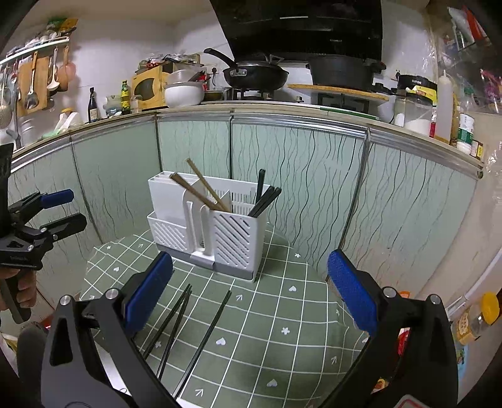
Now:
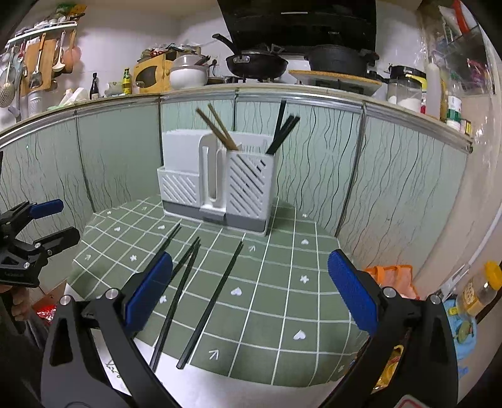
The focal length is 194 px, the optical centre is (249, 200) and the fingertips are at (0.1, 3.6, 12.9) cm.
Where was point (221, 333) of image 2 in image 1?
[206, 376]
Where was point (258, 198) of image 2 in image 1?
[244, 253]
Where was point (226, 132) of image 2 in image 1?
[210, 187]
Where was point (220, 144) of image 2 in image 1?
[203, 203]
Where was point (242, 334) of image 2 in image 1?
[223, 379]
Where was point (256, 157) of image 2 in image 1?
[239, 217]
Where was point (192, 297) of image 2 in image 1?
[183, 344]
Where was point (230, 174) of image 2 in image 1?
[215, 231]
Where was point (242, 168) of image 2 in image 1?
[226, 227]
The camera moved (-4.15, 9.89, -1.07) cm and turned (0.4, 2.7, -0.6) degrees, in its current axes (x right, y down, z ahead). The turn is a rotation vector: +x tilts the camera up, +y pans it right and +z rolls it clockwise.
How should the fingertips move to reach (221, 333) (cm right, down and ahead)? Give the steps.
Match in image 1: (206, 376)
Lens distortion: too large to triangulate
Depth ≈ 19.8 cm
Right of the camera ≈ -3.4 cm
Down from the camera ≈ 16.5 cm
Offset = (right, down, depth) - fingertips = (-3.4, 16.5, 19.8) - (0.1, 3.6, 12.9) = (-3.5, 12.9, 6.9) cm
Between the fingers? no
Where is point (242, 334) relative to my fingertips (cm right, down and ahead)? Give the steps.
Match in image 1: (223, 379)
Lens distortion: too large to triangulate
Depth ≈ 19.8 cm
Right of the camera ≈ -0.9 cm
Down from the camera ≈ 16.7 cm
Offset = (right, down, depth) - fingertips = (-0.9, 16.7, 19.8) - (0.1, 3.6, 12.9) = (-1.0, 13.1, 6.9) cm
Between the fingers? no
